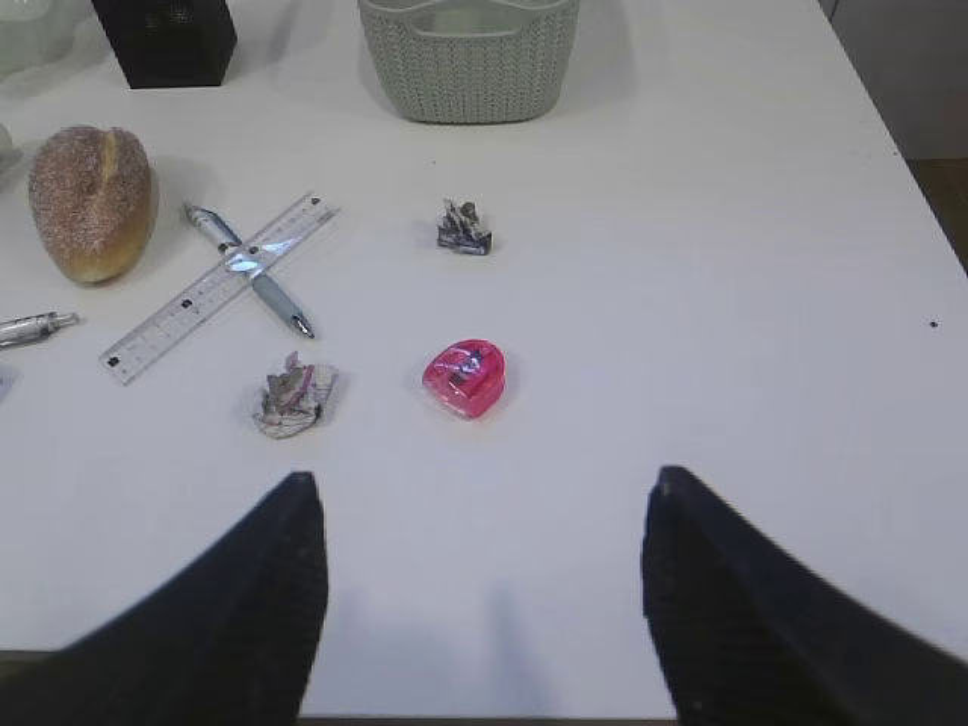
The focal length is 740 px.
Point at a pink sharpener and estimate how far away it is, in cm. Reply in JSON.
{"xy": [466, 377], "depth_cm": 38.1}
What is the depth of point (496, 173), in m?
0.51
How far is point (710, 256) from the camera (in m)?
0.45
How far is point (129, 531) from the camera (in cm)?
35.2
